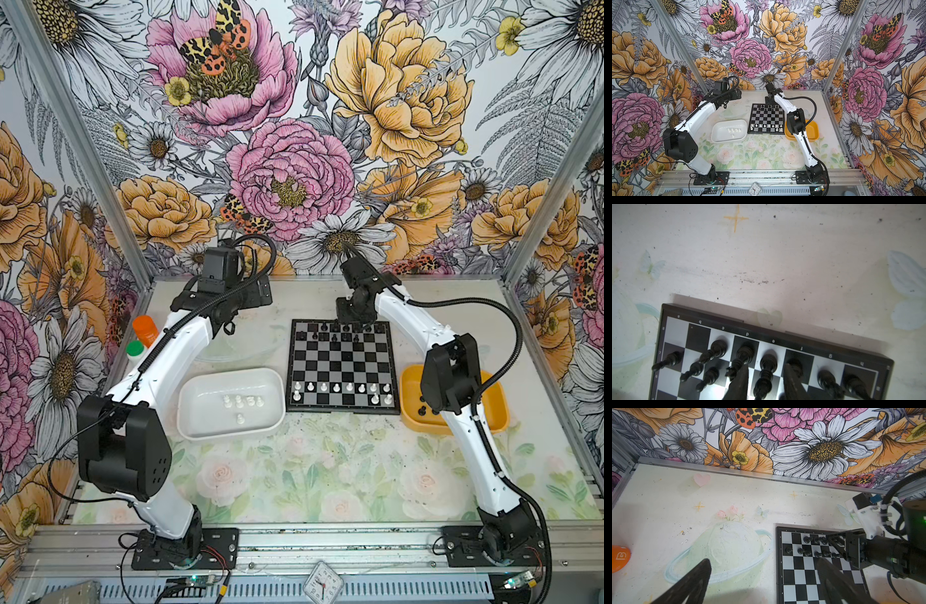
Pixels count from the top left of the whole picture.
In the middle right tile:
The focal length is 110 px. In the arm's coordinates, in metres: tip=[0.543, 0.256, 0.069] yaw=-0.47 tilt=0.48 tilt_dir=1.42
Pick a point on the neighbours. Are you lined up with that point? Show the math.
Neighbours: pixel (744, 353)
Where the gripper would land: (769, 354)
Error right in the image ≈ -0.027 m
Error up in the image ≈ 0.002 m
Image right, in the arm's axes = (cos(yaw), sin(yaw)) = (cos(-0.47), sin(-0.47)) = (0.892, -0.453)
Image up, in the arm's axes = (-sin(yaw), cos(yaw)) = (0.453, 0.892)
Move = error right × image right + error up × image up = -0.027 × (0.892, -0.453) + 0.002 × (0.453, 0.892) = (-0.023, 0.014) m
Goal = tip + move = (0.543, 0.256) + (-0.023, 0.014) = (0.520, 0.270) m
Length of the move = √((-0.023)² + 0.014²) = 0.027 m
Lined up (within 0.02 m)? 0.027 ≥ 0.02, so no
